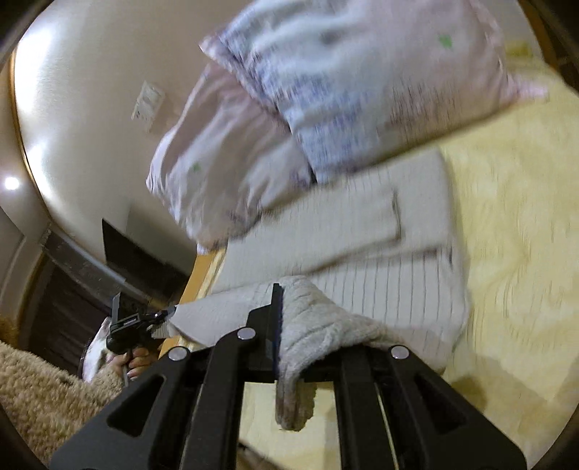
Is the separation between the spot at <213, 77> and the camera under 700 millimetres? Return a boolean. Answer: true
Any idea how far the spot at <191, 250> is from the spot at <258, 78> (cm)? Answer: 95.9 centimetres
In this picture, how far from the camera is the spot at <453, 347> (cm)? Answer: 12.3 centimetres
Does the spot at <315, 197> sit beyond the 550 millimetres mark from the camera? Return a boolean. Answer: false
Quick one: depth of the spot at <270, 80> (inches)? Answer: 11.8 inches
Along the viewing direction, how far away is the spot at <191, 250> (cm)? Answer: 108.4 centimetres
